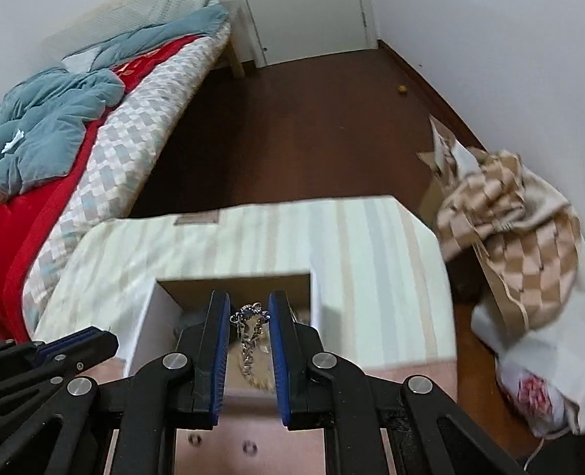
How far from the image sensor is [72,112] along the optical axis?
0.652 metres

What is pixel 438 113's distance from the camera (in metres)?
1.314

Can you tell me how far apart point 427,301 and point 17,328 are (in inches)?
25.16

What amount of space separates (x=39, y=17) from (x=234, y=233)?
2681 mm

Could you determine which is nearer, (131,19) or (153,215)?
(153,215)

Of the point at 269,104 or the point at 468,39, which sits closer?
the point at 468,39

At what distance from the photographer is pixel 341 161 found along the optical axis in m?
1.216

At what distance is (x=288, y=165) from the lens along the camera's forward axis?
125.3 cm

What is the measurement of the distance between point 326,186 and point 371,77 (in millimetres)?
976

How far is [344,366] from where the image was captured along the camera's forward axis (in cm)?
7.7

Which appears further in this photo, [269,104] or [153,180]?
[269,104]

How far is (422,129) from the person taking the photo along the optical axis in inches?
49.61

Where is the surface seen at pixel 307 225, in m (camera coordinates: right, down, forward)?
(0.020, -0.016, 0.420)

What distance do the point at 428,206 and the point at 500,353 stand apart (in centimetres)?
43.1

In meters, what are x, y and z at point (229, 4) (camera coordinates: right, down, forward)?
(-0.348, -1.487, 1.569)

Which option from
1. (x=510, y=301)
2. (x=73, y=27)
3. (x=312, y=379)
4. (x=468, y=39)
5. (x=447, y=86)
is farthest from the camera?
(x=73, y=27)

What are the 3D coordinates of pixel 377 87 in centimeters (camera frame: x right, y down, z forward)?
(49.7, -81.9, 156.2)

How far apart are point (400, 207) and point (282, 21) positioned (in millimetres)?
2023

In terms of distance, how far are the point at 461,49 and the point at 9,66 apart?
118.69 inches

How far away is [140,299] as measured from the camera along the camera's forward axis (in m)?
0.371

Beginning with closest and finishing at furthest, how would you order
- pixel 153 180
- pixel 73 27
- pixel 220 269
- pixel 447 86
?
pixel 220 269 < pixel 447 86 < pixel 153 180 < pixel 73 27

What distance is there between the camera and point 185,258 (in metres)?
0.412

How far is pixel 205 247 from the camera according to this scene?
0.422 m
